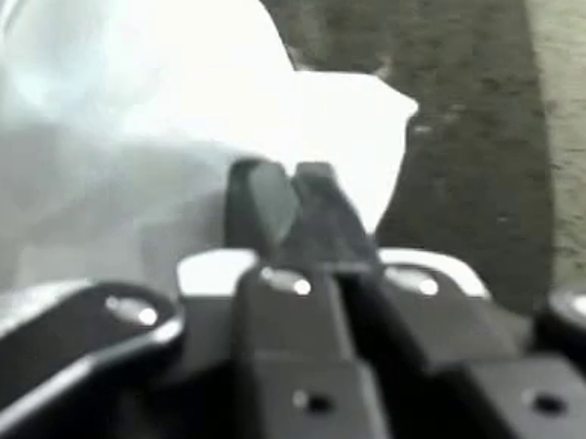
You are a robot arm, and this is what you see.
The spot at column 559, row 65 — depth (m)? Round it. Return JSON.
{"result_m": 0.44}
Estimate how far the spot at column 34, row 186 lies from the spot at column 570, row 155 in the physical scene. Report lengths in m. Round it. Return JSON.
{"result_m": 0.31}
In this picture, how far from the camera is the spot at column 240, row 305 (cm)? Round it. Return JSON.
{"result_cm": 12}
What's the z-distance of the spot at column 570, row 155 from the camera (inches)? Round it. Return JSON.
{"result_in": 17}
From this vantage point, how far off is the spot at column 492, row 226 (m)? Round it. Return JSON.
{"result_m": 0.46}
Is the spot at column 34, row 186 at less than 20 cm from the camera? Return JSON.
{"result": true}
